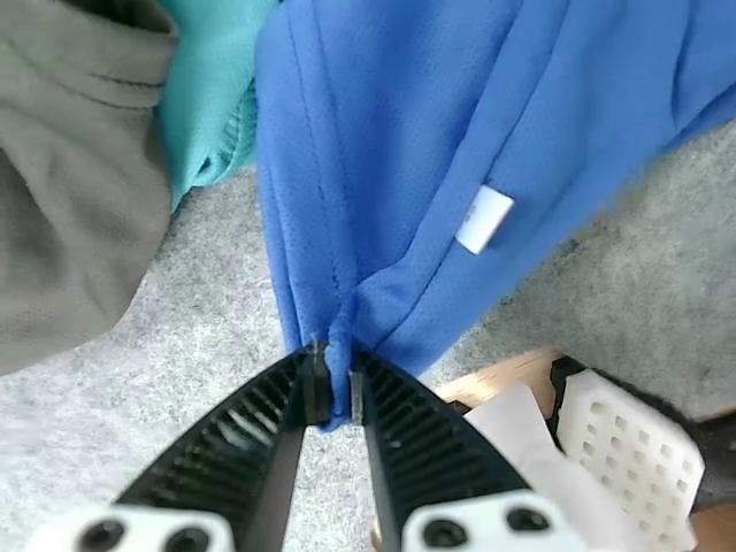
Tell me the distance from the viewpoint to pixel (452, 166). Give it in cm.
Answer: The distance between the lens and pixel (452, 166) is 13.7 cm.
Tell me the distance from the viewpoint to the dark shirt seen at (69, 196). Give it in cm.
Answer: The distance between the lens and the dark shirt seen at (69, 196) is 14.0 cm.
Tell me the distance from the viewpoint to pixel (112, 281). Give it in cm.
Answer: The distance between the lens and pixel (112, 281) is 16.3 cm.
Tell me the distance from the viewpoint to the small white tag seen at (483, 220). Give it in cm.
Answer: The distance between the lens and the small white tag seen at (483, 220) is 13.6 cm.
